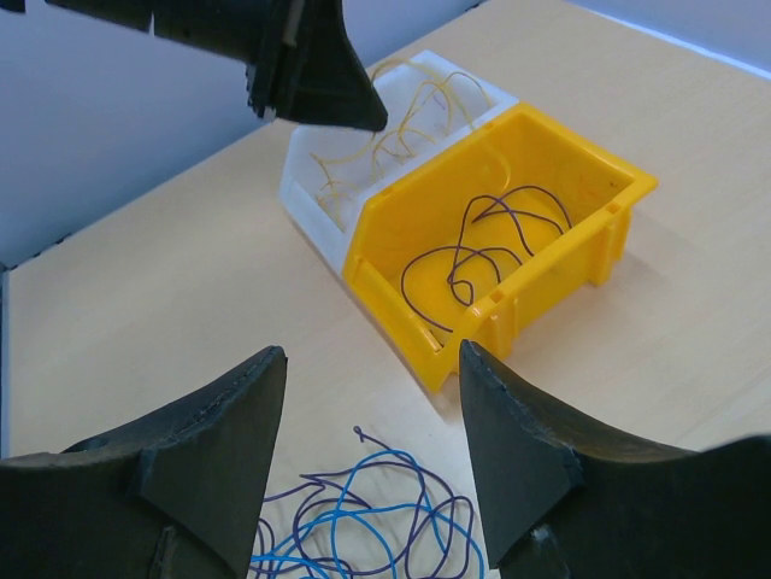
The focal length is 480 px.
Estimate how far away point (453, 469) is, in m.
0.289
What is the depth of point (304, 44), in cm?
27.0
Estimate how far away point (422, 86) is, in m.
0.418
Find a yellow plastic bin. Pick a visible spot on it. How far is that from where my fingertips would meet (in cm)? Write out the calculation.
Where the fingertips would meet: pixel (371, 354), depth ≈ 14.9 cm
Yellow plastic bin: pixel (413, 217), depth ≈ 34.9 cm
Forward = object depth - fingertip depth = 34.9 - 14.9 = 20.0 cm
Right of the fingertips ≈ 2.4 cm
Down from the fingertips ≈ -7.4 cm
Total distance = √(forward² + right² + down²) = √(20.0² + 2.4² + (-7.4)²) = 21.5 cm
